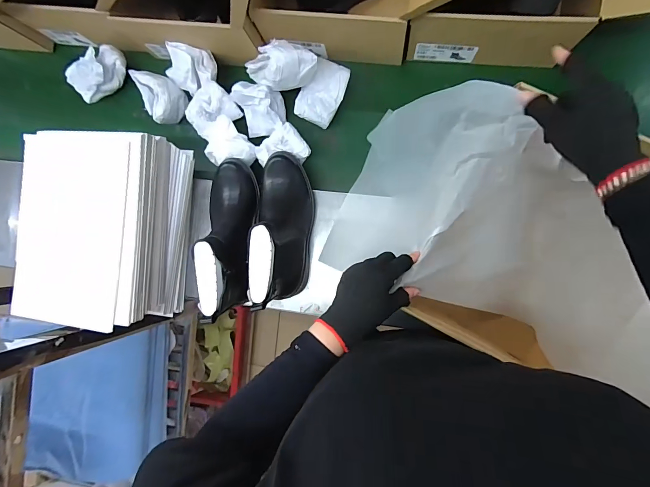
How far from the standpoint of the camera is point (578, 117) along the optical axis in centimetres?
35.4

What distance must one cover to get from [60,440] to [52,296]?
374 millimetres

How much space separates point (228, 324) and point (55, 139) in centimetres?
77.8

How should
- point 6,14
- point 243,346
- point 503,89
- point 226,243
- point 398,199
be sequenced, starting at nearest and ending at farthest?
1. point 503,89
2. point 226,243
3. point 398,199
4. point 6,14
5. point 243,346

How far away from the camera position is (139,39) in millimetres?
650

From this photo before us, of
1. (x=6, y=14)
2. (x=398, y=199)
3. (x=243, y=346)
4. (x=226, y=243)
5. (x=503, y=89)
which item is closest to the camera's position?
(x=503, y=89)

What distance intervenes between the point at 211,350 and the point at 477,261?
97.2 centimetres

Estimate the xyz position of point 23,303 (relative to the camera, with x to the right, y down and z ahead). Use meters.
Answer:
(-0.505, 0.101, 0.562)

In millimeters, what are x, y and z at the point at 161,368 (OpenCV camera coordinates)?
(-418, 321, 859)

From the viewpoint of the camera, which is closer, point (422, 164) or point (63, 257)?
point (422, 164)

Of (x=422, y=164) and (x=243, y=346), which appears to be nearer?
(x=422, y=164)

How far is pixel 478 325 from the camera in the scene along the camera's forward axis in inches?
22.03

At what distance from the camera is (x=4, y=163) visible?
77.8cm

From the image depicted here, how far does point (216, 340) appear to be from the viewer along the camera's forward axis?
3.864 feet

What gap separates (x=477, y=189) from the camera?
457mm

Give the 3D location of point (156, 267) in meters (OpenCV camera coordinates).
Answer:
(-0.293, 0.041, 0.581)

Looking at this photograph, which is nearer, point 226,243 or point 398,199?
point 226,243

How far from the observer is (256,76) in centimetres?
62.7

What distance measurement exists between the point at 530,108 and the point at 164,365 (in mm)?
940

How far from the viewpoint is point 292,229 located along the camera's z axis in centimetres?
54.7

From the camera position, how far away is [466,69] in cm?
61.1

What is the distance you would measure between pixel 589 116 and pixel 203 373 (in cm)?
122.4

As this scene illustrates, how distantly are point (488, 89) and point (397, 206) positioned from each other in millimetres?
214
